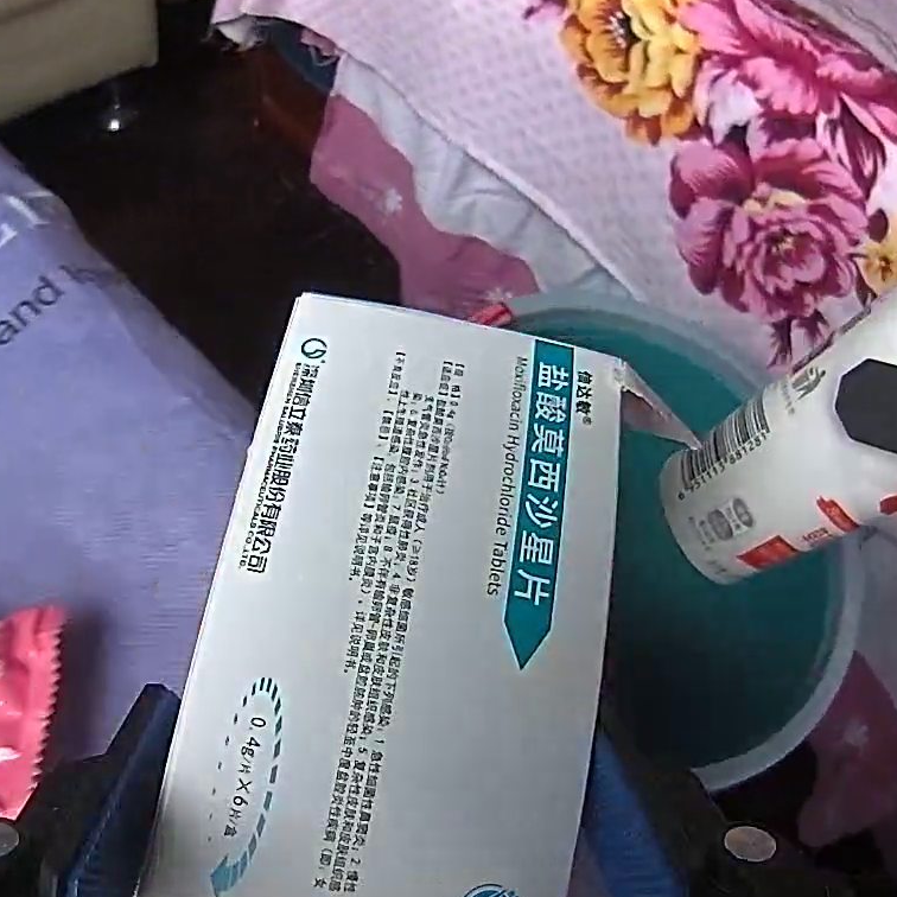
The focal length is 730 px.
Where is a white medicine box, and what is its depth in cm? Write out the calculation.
Position in the image: (388, 698)
Opposite edges: (188, 672), (589, 756)
Apparent size = sqrt((589 - 188)^2 + (756 - 672)^2) = 410 px
Actual size: about 6.0 cm
Distance = focal length * actual size / apparent size = 730 * 6.0 / 410 = 10.7 cm
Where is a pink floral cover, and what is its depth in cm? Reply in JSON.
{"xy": [803, 105], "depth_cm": 29.5}
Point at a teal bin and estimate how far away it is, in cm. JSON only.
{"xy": [791, 674], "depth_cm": 28.8}
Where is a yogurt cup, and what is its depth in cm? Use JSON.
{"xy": [815, 472], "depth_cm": 15.4}
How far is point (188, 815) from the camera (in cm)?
9.4
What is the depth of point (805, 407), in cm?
15.4
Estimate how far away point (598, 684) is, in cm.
10.4
